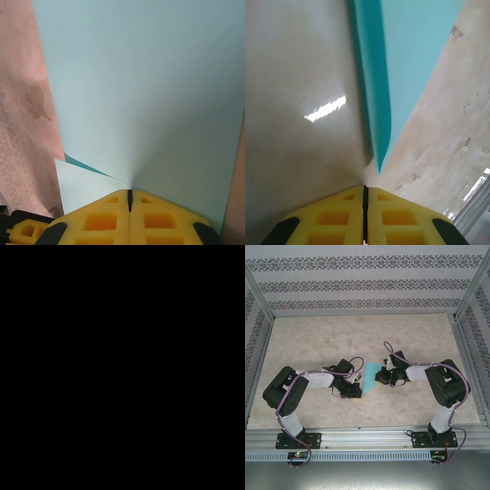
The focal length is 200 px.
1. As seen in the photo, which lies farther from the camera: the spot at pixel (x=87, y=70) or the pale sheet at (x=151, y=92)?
the spot at pixel (x=87, y=70)
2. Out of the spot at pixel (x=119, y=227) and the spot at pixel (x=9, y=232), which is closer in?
the spot at pixel (x=119, y=227)
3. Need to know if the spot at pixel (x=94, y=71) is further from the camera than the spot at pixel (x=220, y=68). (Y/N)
Y
